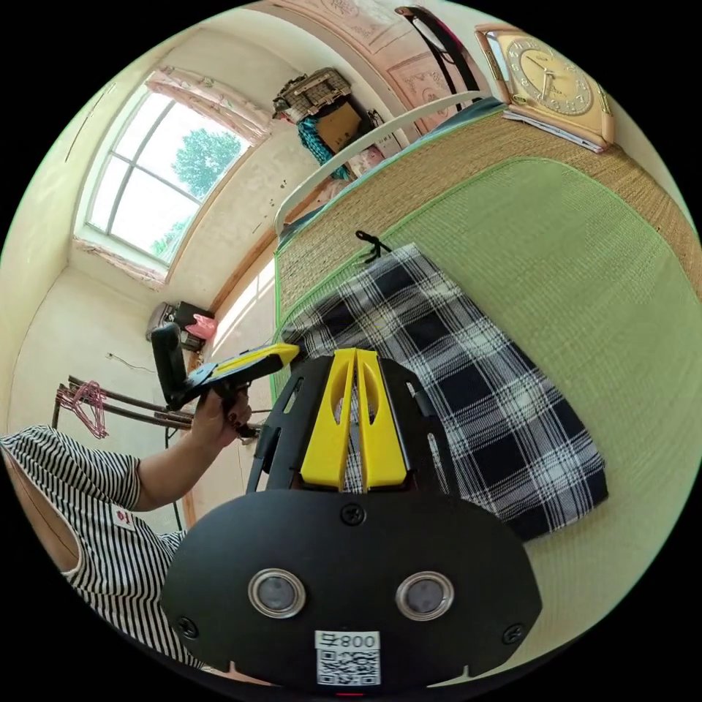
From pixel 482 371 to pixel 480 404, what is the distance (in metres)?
0.024

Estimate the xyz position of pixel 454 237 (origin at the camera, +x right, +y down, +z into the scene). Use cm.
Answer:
(11.4, -13.8, 19.5)

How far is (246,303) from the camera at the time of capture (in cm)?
202.1

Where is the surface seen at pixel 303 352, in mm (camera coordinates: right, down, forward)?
(-59, -7, 232)

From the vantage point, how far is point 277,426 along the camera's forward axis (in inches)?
2.88

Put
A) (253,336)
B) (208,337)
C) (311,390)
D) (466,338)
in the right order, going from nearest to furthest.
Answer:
1. (311,390)
2. (466,338)
3. (253,336)
4. (208,337)

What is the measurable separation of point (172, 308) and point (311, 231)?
10.872ft

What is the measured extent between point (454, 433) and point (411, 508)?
0.108 metres

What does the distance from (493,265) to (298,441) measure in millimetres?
217

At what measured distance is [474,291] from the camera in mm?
167

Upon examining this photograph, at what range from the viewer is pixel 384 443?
0.069 m

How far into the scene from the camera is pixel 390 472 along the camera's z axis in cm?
6.1

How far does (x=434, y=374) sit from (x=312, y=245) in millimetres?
342

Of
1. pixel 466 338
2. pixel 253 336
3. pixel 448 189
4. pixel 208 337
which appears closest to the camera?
pixel 466 338

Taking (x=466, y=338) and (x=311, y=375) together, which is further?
(x=466, y=338)

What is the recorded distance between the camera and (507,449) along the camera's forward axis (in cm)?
11.0

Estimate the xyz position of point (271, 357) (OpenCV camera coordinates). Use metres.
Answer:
(-0.085, -0.001, 0.201)

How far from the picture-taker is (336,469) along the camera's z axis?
0.061 m

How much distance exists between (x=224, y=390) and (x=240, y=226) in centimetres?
266.1

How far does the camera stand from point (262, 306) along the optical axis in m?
1.700

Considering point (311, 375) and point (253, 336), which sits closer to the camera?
point (311, 375)

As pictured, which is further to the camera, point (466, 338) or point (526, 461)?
point (466, 338)

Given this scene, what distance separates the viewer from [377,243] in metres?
0.244
